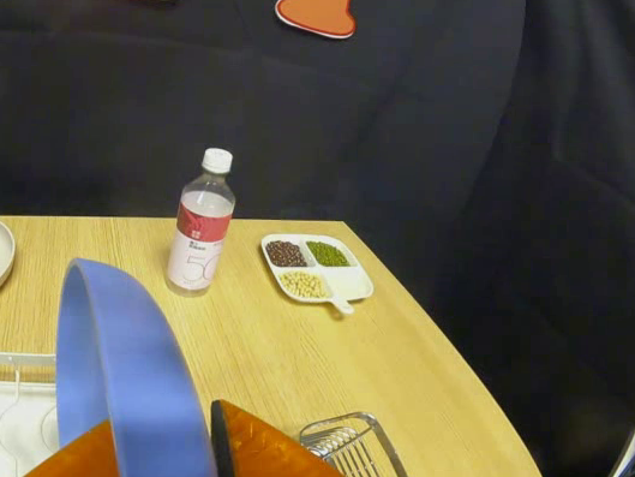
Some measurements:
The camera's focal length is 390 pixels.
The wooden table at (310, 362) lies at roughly 16 inches from the camera.
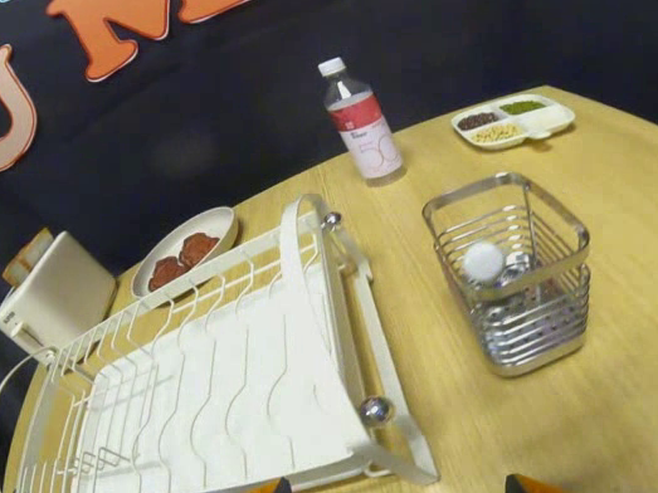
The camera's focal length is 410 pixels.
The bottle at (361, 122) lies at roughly 18 inches from the camera.
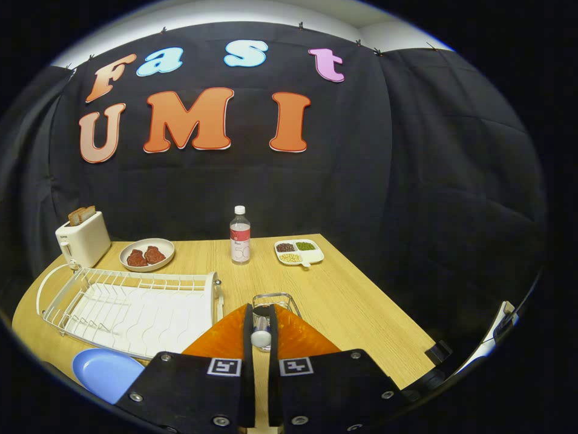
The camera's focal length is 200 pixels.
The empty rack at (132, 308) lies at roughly 11 inches from the camera.
